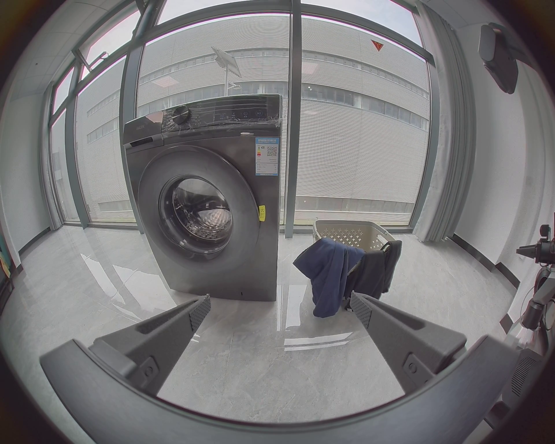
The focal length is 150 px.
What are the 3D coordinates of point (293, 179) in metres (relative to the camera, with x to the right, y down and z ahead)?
(0.118, -0.299, 1.055)

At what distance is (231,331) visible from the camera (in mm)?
539

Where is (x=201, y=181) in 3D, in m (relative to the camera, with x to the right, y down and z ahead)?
(-0.250, -0.135, 0.463)

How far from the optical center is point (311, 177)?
1.204 metres

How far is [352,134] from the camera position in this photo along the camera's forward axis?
1047mm

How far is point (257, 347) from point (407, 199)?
6.018 feet

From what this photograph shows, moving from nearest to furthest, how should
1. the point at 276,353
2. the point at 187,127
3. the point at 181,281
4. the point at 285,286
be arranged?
the point at 187,127 < the point at 276,353 < the point at 181,281 < the point at 285,286

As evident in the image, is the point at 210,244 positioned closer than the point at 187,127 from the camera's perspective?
No

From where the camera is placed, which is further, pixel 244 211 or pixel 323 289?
pixel 323 289

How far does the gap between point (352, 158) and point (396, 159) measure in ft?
1.629

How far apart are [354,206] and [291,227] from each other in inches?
25.59

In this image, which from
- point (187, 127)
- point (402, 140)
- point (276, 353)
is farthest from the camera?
point (402, 140)

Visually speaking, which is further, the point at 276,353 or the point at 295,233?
the point at 295,233

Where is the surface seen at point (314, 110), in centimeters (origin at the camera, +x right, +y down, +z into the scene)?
(28.4, -85.0, 97.5)

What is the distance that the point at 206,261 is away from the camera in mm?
565

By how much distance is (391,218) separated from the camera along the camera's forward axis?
138.6cm

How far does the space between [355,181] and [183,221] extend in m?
1.315

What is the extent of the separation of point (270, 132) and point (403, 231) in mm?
1761

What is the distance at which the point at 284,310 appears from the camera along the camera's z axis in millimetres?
652

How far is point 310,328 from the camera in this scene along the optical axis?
1.842ft

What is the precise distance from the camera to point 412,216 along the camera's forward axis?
135.2 cm

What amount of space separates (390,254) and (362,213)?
36.44 inches

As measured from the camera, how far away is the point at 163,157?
1.279 feet
